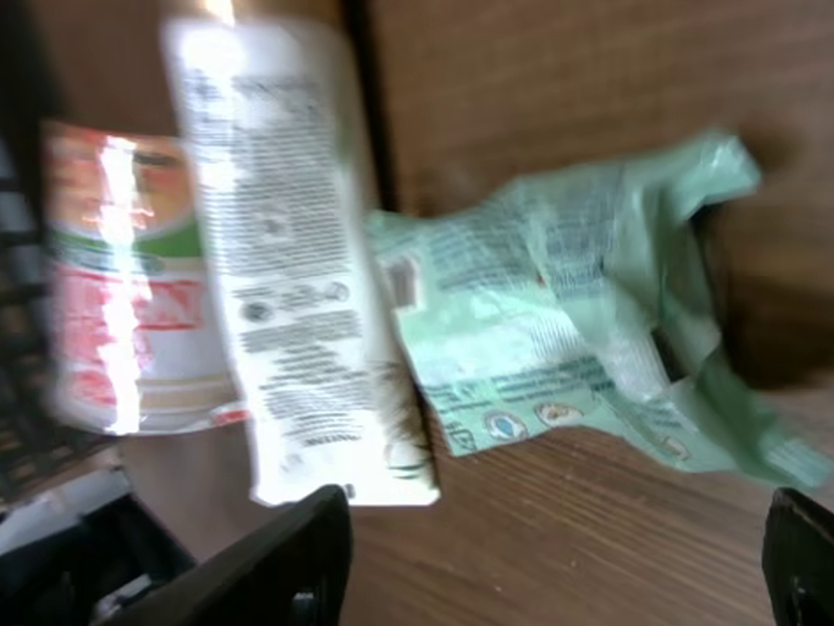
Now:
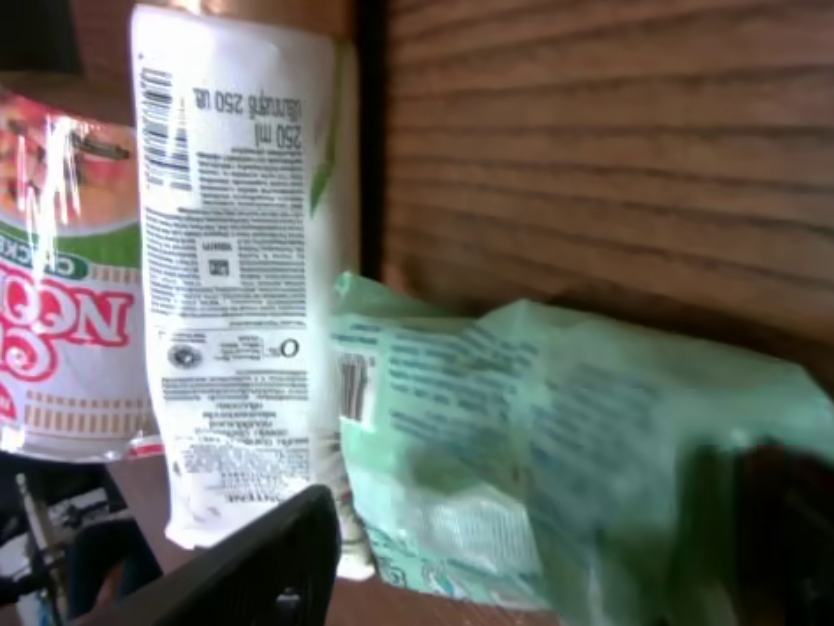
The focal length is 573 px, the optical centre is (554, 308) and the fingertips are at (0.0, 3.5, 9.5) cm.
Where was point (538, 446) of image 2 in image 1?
[551, 241]
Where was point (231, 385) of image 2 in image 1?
[295, 332]
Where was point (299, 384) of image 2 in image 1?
[351, 322]
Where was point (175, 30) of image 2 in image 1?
[211, 34]
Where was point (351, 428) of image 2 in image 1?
[408, 316]
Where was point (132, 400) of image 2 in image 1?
[211, 374]
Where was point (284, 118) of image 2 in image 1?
[308, 97]
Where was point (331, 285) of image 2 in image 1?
[363, 230]
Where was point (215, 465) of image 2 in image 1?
[293, 409]
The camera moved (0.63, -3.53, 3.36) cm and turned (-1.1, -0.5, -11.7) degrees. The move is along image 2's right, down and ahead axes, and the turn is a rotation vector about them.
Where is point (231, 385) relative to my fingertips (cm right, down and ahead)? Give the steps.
Match in image 1: (295, 332)
Lens distortion: small
With the camera's turn undone = (295, 332) rotated by (1.1, 0.5, 11.7) degrees = (303, 269)
Shift in y = 269 - 385 = -116 px
Pixels from centre = 269 - 308 = -39 px
Depth = (focal length × move down - pixels from centre × move ahead) / shift = (573 × (-3.53) - (-39) × 3.36) / (-116) = (-2022.69 - (-131.04)) / (-116) = -1891.65 / (-116) = 16.3 cm
Right of the camera = (x - centre x) × depth / focal length = (231 - 554) × 16.3 / 573 = -9.2 cm
Down from the camera = (y - centre y) × depth / focal length = (385 - 308) × 16.3 / 573 = 2.2 cm
From the fingertips = (right, down, depth) - fingertips = (-9.2, 2.2, 16.3) - (0.0, 3.5, 9.5) = (-9.2, -1.3, 6.8) cm
Between the fingers? no
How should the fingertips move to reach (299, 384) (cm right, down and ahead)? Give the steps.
Match in image 1: (351, 322)
Lens distortion: small
With the camera's turn undone = (351, 322) rotated by (1.1, 0.5, 11.7) degrees = (359, 270)
Shift in y = 270 - 384 = -114 px
Pixels from centre = 270 - 308 = -38 px
Depth = (focal length × move down - pixels from centre × move ahead) / shift = (573 × (-3.53) - (-38) × 3.36) / (-114) = (-2022.69 - (-127.68)) / (-114) = -1895.01 / (-114) = 16.6 cm
Right of the camera = (x - centre x) × depth / focal length = (299 - 554) × 16.6 / 573 = -7.4 cm
Down from the camera = (y - centre y) × depth / focal length = (384 - 308) × 16.6 / 573 = 2.2 cm
From the fingertips = (right, down, depth) - fingertips = (-7.4, 2.2, 16.6) - (0.0, 3.5, 9.5) = (-7.4, -1.3, 7.1) cm
Between the fingers? no
